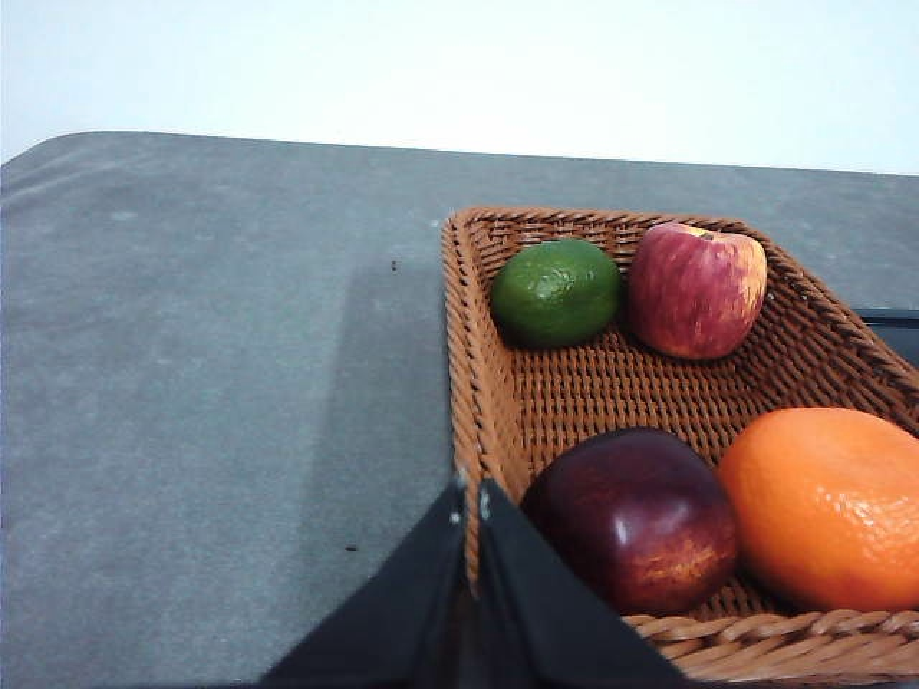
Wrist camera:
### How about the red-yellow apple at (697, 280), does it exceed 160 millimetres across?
no

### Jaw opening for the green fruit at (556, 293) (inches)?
2.8 inches

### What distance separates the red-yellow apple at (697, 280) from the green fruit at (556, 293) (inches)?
2.8 inches

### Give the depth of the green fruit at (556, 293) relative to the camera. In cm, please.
33.4 centimetres

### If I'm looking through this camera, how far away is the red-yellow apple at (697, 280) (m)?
0.328 metres

